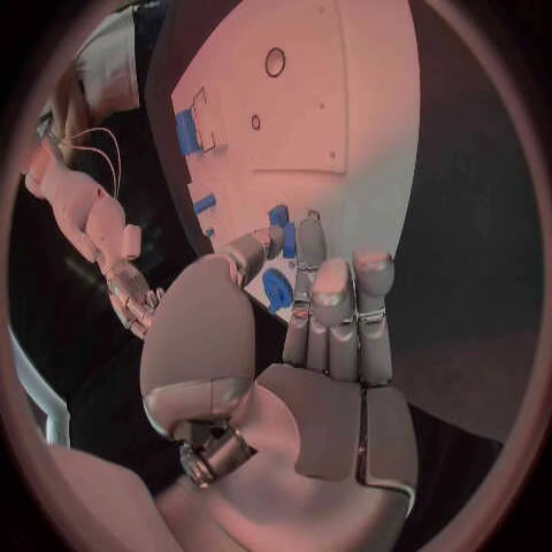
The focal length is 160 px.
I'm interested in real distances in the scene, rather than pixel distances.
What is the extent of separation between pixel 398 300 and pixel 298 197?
135mm

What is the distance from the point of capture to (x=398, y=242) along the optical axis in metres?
0.107

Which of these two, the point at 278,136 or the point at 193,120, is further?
the point at 193,120

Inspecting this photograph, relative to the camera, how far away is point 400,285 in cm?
12.3

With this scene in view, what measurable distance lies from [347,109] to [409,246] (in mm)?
101

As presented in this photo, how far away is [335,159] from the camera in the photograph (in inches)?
4.06

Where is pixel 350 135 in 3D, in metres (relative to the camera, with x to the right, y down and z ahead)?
(0.055, -0.085, 0.091)

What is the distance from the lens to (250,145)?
14.5 centimetres

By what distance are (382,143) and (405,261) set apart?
8.3 centimetres

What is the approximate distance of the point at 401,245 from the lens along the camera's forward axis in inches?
4.20

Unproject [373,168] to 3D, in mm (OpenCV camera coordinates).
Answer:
(73, -65, 94)

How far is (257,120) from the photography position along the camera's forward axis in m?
0.122

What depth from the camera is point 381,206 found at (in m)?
0.104

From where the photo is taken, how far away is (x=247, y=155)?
15.6cm

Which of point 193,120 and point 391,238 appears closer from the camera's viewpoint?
point 391,238

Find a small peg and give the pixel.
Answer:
(289, 238)

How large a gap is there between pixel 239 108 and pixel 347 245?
0.529ft

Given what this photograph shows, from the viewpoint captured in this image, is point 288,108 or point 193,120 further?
point 193,120
